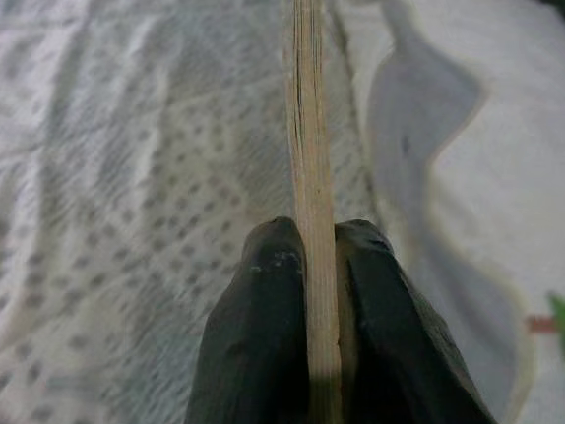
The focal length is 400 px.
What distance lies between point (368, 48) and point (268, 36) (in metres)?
0.115

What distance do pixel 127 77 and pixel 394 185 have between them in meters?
0.247

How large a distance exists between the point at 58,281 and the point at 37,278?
10 millimetres

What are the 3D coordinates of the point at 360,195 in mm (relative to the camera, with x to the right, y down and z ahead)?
(78, -17, 407)

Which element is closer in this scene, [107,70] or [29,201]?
[29,201]

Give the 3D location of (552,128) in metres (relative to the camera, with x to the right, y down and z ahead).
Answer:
(0.214, -0.066, 0.316)

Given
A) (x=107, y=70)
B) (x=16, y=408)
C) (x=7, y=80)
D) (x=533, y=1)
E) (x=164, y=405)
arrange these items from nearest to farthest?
(x=16, y=408) < (x=164, y=405) < (x=7, y=80) < (x=107, y=70) < (x=533, y=1)

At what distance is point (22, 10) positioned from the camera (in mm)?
306

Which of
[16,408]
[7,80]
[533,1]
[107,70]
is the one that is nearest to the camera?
[16,408]

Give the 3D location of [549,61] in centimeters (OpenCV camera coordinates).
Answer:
(23.9, -13.5, 35.8)

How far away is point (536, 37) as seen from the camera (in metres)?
0.376

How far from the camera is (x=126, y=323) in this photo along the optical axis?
0.227 m

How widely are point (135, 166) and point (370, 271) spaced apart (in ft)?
0.813

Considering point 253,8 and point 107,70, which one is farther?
point 253,8

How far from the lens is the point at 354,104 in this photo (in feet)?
1.555

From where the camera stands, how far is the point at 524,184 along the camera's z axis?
11.59 inches

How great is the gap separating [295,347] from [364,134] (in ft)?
1.317

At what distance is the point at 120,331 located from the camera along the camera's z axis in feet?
0.734

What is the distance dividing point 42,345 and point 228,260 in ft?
0.393

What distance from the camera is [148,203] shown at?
0.273 metres

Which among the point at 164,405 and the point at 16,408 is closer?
the point at 16,408

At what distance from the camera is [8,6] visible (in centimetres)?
30.2

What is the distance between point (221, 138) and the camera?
0.340 meters
